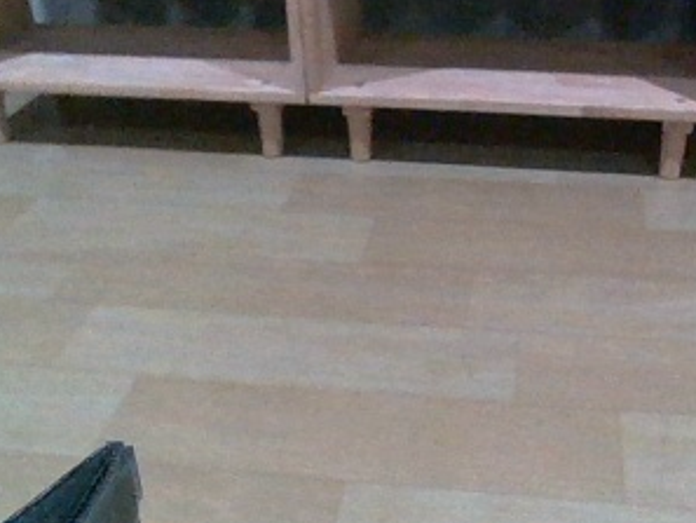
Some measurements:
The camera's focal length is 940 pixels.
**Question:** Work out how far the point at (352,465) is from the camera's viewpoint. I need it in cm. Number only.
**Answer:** 85

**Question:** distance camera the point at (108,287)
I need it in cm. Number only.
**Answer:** 112

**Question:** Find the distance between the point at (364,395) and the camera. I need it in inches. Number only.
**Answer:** 37

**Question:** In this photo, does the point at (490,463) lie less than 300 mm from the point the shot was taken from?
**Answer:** No

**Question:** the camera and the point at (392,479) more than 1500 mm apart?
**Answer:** No

